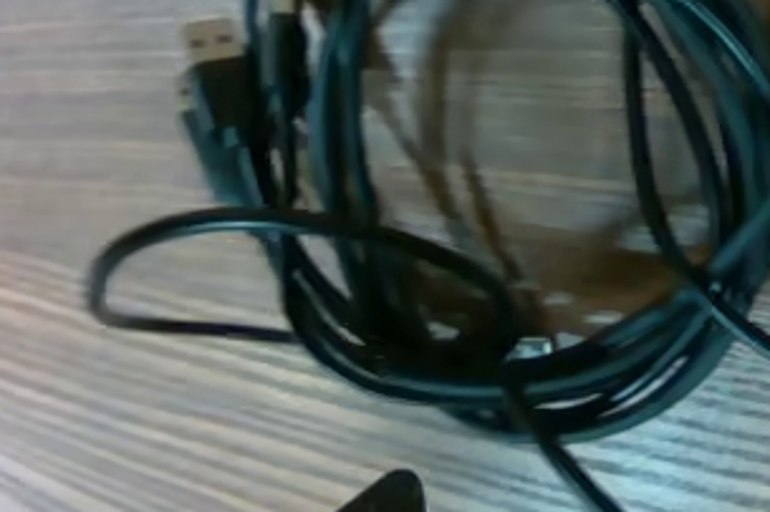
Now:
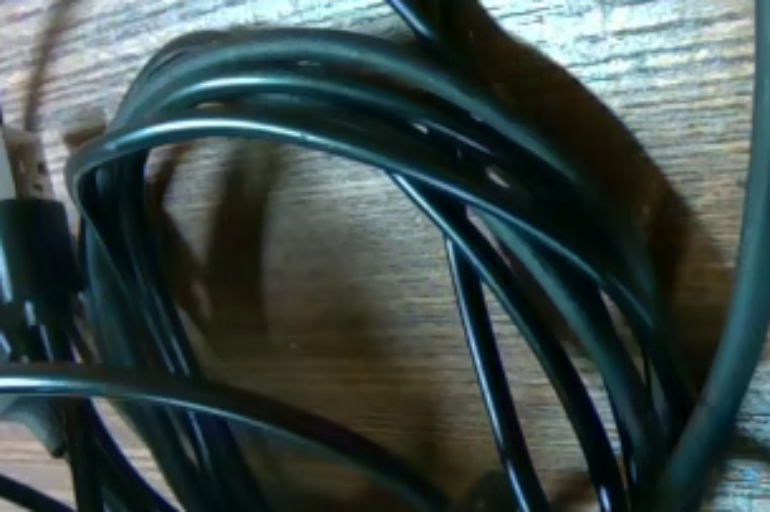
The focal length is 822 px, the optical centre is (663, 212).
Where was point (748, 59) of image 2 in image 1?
out of view
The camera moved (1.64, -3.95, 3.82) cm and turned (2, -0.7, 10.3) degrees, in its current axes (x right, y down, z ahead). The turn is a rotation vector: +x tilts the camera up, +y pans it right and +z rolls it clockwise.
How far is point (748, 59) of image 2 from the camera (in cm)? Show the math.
Same point in image 1: out of view, so can't triangulate
Depth by eye ≈ 8.9 cm
